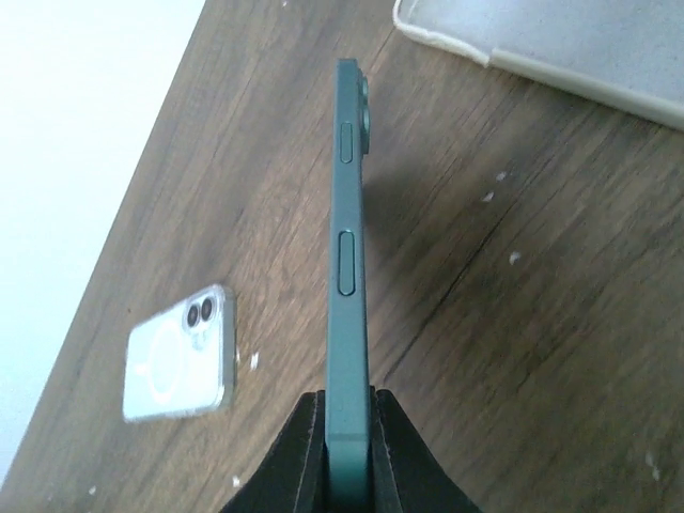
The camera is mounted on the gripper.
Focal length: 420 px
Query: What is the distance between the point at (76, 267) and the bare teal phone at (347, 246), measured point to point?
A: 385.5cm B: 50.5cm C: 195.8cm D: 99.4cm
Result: B
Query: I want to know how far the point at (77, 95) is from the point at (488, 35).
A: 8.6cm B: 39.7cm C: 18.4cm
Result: B
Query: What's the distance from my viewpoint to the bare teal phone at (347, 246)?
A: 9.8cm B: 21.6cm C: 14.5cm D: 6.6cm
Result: A
